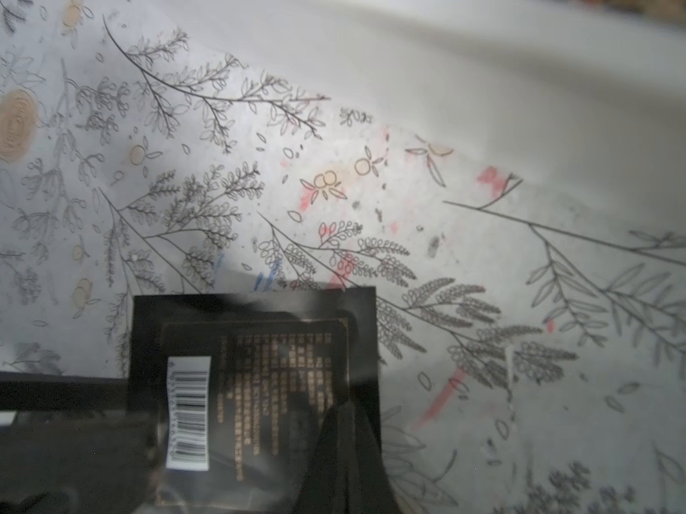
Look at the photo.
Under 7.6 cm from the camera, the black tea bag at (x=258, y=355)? No
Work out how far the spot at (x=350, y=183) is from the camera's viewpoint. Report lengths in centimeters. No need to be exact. 11 cm
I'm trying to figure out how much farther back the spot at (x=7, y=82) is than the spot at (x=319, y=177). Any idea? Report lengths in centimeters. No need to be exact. 6 cm
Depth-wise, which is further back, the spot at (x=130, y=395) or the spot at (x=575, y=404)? The spot at (x=130, y=395)
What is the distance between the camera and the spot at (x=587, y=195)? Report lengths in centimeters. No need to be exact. 8 cm
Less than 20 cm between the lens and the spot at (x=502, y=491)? Yes
